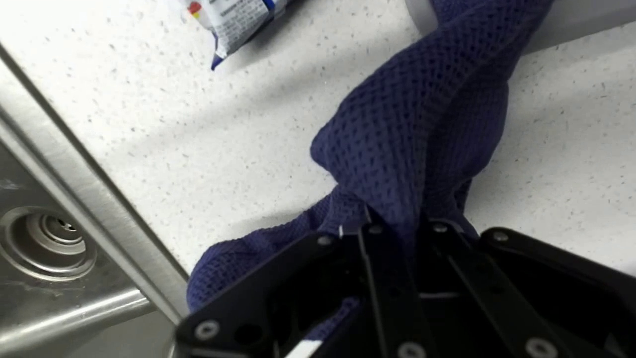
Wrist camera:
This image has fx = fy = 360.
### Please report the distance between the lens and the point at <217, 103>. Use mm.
It's 242 millimetres away.

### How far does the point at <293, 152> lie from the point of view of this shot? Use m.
About 0.263 metres from the camera.

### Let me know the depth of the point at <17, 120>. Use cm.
24.0 centimetres, roughly.

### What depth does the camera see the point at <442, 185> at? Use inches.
About 6.5 inches.

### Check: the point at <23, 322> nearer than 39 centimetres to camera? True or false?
False

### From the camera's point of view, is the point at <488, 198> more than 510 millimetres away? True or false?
False

